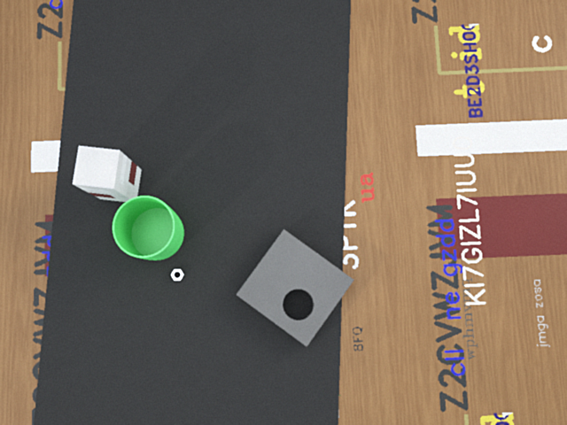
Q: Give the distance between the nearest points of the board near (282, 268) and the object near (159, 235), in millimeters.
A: 68
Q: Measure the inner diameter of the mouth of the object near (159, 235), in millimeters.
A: 49
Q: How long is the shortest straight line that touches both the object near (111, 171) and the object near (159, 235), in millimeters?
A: 9
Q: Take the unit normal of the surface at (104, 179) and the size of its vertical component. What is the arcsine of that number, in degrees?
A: 90
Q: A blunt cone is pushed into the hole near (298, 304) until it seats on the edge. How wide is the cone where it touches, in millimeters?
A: 27
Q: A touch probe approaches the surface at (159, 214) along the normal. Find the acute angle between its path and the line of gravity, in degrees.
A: 0
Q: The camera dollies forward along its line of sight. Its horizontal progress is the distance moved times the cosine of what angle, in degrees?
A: 82
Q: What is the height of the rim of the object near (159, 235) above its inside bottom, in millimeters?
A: 54
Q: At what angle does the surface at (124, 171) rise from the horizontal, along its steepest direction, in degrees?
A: 90
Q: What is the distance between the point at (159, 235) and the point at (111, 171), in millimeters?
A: 91
